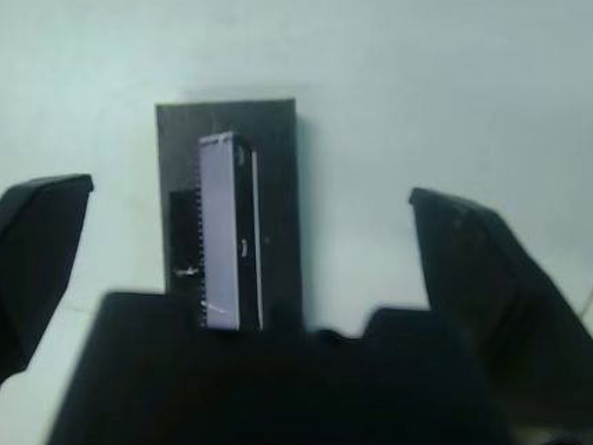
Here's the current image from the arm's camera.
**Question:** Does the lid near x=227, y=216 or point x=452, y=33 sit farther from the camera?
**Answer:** Point x=452, y=33.

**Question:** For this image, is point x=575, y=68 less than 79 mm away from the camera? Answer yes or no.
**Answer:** No.

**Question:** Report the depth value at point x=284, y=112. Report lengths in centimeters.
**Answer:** Roughly 15.2 cm.

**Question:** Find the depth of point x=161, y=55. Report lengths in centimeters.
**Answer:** Roughly 17.5 cm.

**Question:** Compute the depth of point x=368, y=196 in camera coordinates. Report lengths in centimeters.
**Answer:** Roughly 18.4 cm.

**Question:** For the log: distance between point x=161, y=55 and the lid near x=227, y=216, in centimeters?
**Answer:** Roughly 8.2 cm.

